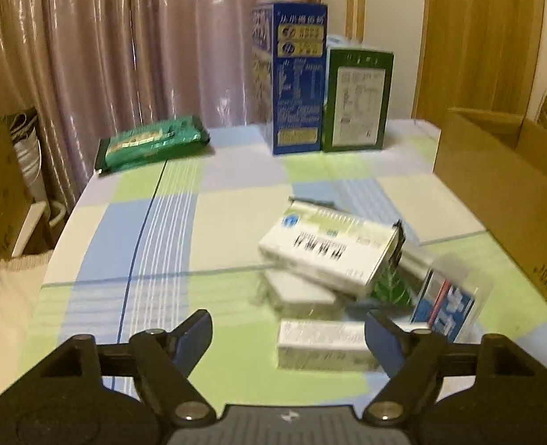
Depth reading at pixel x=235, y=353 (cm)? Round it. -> 28 centimeters
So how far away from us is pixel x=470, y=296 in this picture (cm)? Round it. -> 22 centimeters
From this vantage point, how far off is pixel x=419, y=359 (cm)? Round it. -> 8 centimeters
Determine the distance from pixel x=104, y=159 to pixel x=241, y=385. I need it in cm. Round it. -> 48 centimeters
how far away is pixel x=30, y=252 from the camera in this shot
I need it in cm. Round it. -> 96 centimeters
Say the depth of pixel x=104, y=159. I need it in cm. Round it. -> 55 centimeters
